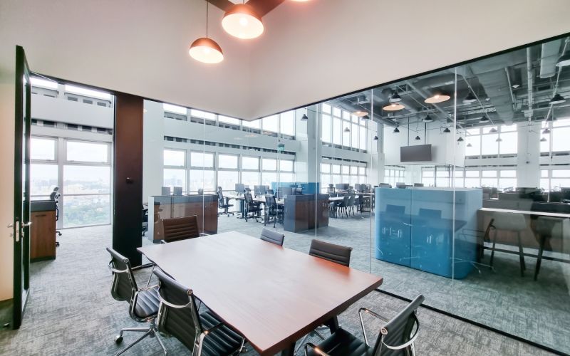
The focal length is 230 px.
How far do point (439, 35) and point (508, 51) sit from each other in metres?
0.68

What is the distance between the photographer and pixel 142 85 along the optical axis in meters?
3.85

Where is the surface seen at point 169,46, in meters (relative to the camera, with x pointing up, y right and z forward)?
(2.09, -1.83, 3.67)

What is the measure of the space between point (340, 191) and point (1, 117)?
24.2 ft

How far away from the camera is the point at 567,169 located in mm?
2318

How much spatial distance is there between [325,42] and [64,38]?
3473mm

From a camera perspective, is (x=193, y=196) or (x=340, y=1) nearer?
(x=340, y=1)

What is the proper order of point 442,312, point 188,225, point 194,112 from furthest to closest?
1. point 194,112
2. point 188,225
3. point 442,312

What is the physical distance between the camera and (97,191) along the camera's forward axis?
7.41 m

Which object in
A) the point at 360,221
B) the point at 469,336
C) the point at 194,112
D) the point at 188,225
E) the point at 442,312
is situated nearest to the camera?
the point at 469,336

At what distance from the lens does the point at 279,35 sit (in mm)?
3869

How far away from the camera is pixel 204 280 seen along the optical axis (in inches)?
73.7

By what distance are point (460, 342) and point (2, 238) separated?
5.51m

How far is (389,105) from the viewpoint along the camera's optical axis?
13.9 ft

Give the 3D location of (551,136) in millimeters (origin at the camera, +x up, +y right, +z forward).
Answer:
(435, 2785, 2416)

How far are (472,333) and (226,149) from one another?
595cm

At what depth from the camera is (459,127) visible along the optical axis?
314 centimetres

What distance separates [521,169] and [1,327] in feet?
19.4

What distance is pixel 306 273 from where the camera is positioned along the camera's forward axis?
80.3 inches

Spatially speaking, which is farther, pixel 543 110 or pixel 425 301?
pixel 425 301

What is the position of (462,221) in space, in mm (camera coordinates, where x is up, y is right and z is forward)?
(-608, 2508, 3266)

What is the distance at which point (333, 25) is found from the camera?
325cm

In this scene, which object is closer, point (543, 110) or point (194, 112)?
point (543, 110)
